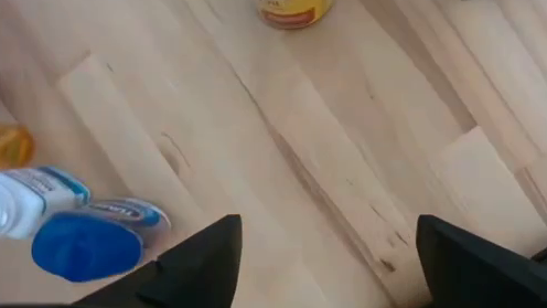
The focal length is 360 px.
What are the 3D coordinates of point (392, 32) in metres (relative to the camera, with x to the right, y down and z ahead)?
(0.098, -0.100, 0.290)

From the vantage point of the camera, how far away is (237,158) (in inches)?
12.15

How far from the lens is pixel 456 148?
28.7 centimetres

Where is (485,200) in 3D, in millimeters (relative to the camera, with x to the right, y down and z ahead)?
(178, 39, 285)

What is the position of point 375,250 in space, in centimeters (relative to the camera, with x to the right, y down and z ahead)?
(8.7, 8.2, 29.7)

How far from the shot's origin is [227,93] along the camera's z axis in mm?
308

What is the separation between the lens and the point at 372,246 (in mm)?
297

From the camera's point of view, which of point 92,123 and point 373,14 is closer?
point 373,14

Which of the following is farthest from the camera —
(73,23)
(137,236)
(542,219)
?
(73,23)

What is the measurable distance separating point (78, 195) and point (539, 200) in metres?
0.39

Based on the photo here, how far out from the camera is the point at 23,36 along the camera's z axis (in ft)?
1.08

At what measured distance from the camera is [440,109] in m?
0.29

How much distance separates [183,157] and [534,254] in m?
0.31

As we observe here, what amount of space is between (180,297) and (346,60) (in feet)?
0.87

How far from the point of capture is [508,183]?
283mm

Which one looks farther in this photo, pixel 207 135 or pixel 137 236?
pixel 207 135

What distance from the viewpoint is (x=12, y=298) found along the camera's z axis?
33.9 centimetres

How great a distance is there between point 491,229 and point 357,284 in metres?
0.12

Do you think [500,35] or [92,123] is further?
[92,123]

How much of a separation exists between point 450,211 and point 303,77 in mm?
166

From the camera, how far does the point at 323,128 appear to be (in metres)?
0.30

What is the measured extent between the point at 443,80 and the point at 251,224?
201 millimetres

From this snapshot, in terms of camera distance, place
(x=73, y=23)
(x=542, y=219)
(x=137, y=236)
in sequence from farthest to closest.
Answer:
(x=73, y=23)
(x=542, y=219)
(x=137, y=236)
